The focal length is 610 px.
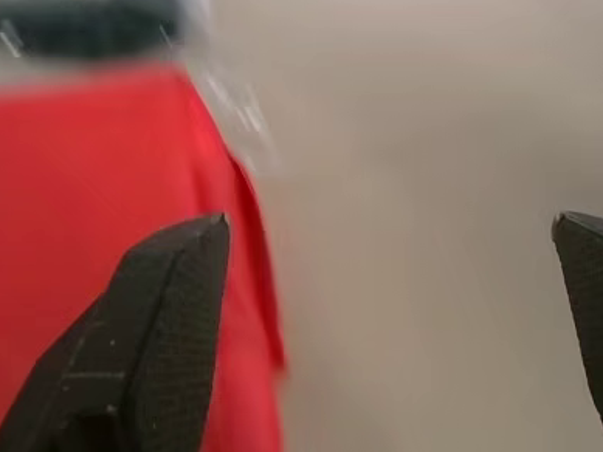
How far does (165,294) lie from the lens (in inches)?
2.89

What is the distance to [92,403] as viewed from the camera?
61 millimetres

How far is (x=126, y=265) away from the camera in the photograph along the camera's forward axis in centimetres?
7.8

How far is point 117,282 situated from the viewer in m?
0.075

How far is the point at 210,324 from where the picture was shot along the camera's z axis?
0.088 metres

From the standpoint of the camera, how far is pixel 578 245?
93 millimetres

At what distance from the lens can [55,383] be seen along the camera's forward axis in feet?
0.209

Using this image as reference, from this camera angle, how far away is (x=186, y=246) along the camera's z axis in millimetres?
82

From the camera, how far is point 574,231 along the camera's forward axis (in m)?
0.095
